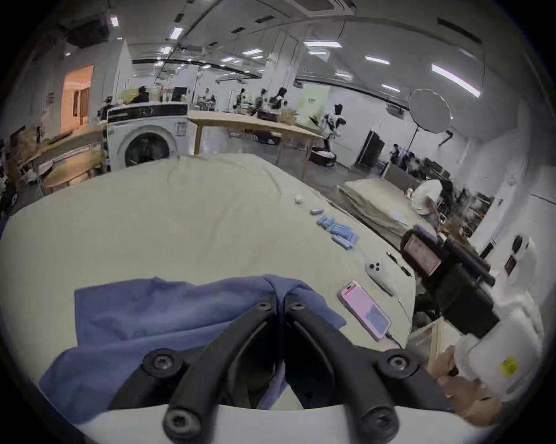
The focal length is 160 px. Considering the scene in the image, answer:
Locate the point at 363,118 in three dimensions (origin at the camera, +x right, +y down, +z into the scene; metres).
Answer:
(2.329, -2.857, 3.531)

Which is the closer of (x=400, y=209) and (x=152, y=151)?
(x=152, y=151)

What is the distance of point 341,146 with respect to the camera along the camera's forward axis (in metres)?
4.078

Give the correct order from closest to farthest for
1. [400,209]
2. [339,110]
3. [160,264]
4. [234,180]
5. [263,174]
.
[160,264] < [234,180] < [263,174] < [400,209] < [339,110]

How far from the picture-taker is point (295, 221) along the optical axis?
540 millimetres

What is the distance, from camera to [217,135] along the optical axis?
3.692 metres

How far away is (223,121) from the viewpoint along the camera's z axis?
3.508ft

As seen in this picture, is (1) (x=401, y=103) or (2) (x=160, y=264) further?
(1) (x=401, y=103)

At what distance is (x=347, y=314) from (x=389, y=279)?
0.210 metres

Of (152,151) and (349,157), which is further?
(349,157)

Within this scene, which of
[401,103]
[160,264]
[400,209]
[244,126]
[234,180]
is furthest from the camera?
[401,103]

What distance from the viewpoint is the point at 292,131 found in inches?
62.63

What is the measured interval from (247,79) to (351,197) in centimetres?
709.6

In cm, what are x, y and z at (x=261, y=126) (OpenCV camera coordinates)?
(-15.4, -87.4, 133.9)

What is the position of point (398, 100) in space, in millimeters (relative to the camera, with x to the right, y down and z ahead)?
(4075, -4142, 3533)

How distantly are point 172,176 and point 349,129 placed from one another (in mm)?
4682

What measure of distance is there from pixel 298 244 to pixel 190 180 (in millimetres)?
457

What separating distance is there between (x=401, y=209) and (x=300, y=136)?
1.385 m

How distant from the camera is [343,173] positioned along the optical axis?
371.2 cm

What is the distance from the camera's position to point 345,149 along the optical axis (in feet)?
13.374

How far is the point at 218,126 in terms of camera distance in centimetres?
108.5

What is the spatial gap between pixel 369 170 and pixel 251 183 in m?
5.531

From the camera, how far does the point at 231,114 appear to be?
60.69 inches
